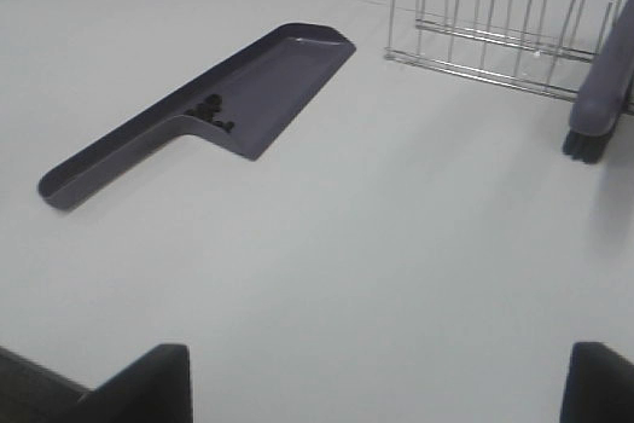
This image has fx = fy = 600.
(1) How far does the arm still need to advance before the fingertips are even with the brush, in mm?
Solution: ~376 mm.
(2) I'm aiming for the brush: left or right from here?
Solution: Right.
